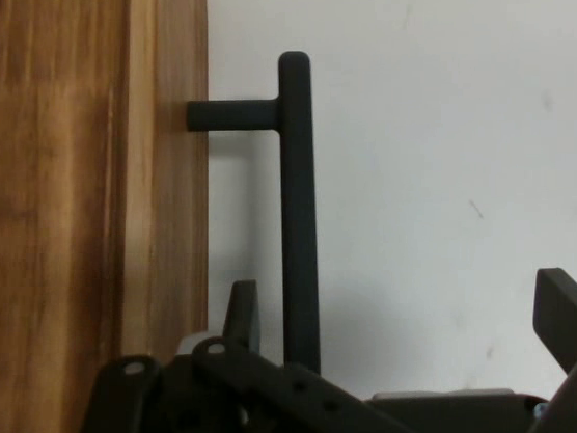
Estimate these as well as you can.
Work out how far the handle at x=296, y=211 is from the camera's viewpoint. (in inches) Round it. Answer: Around 10 inches.
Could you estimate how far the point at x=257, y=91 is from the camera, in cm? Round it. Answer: I'd estimate 32 centimeters.
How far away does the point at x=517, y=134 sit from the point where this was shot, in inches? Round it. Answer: I'd say 12 inches.
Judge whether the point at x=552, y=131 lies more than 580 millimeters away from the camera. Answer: No
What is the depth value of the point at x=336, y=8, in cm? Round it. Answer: Around 33 centimeters.
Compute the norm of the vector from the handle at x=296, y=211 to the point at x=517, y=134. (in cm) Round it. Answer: Somewhere around 13 centimeters.
